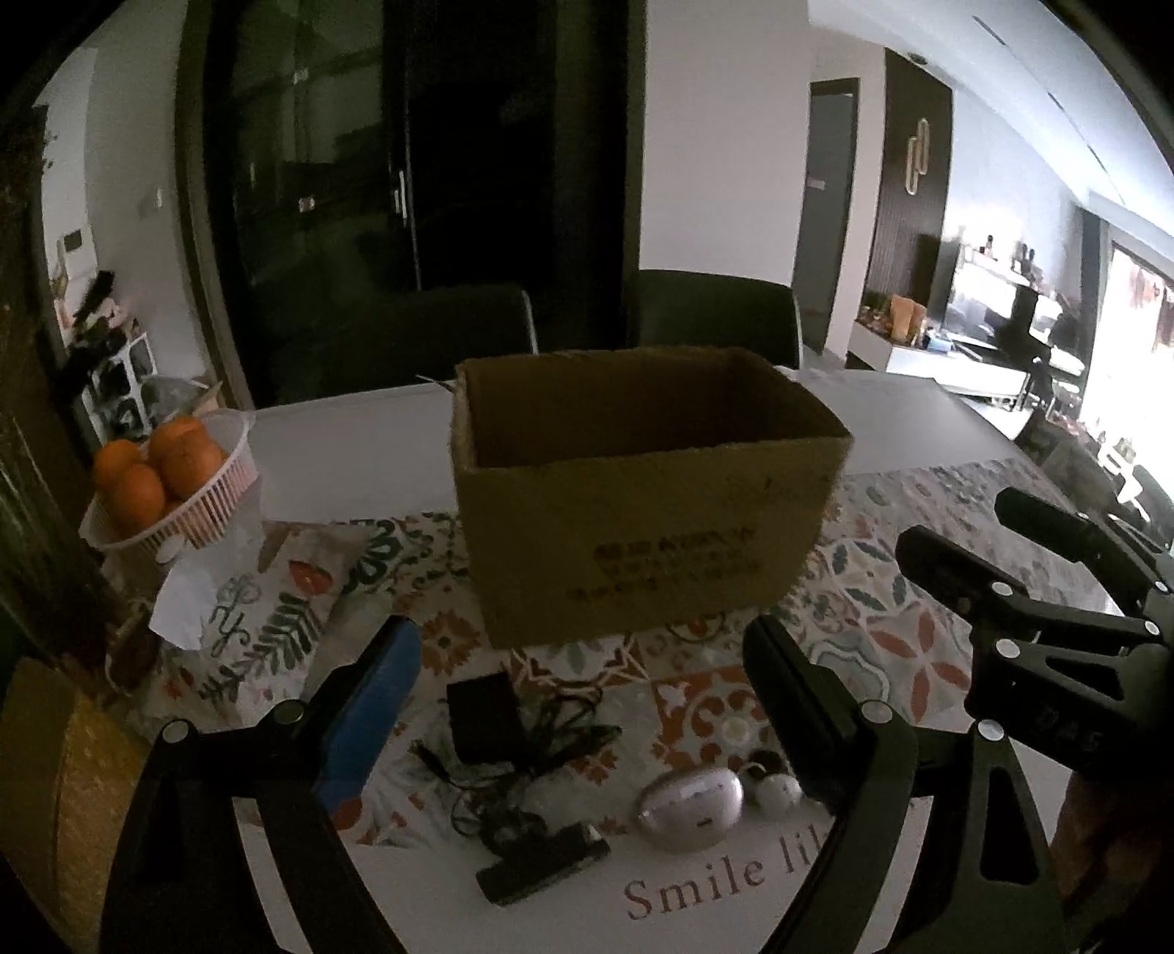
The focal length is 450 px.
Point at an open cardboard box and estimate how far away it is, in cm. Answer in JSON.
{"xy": [645, 506], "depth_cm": 22.9}
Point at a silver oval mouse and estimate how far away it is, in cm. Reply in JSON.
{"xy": [690, 808], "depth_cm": 19.0}
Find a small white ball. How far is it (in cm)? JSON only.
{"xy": [778, 790], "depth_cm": 19.5}
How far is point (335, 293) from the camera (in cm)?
127.7
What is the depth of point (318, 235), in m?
1.13
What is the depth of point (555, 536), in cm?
23.0
